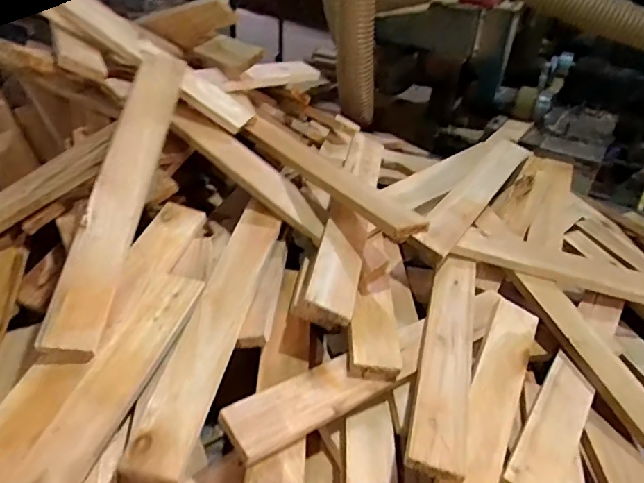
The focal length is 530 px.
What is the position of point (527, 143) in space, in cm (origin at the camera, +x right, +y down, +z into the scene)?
(72.1, -34.4, 184.1)

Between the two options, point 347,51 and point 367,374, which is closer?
point 367,374

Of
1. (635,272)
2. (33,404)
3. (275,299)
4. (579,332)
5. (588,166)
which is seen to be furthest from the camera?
(588,166)

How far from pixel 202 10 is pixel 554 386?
104.8cm

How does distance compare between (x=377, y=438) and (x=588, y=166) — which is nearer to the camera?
(x=377, y=438)

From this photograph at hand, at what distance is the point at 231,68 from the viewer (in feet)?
3.71

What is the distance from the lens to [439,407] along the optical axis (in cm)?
68.0

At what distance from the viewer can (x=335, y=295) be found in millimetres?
739

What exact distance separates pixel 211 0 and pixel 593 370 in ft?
3.45

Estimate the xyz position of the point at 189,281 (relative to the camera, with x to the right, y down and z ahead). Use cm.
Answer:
(-19.4, 5.9, 77.2)

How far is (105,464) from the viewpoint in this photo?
60.7cm

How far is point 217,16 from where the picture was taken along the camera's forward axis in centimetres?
118.9

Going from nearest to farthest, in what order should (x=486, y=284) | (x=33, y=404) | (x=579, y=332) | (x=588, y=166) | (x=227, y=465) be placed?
(x=33, y=404), (x=227, y=465), (x=579, y=332), (x=486, y=284), (x=588, y=166)

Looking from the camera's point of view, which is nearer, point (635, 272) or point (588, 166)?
point (635, 272)

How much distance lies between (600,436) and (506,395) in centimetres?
16.8

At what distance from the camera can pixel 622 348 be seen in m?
1.00

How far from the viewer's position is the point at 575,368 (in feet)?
2.80

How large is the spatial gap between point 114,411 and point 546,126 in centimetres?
175.6

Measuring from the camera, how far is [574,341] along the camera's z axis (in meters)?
0.89

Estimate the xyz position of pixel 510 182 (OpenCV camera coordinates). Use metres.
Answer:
(0.436, -0.136, 1.217)

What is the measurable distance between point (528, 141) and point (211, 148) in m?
1.29

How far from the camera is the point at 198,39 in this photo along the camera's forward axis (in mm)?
1248

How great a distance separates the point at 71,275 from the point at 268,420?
12.79 inches
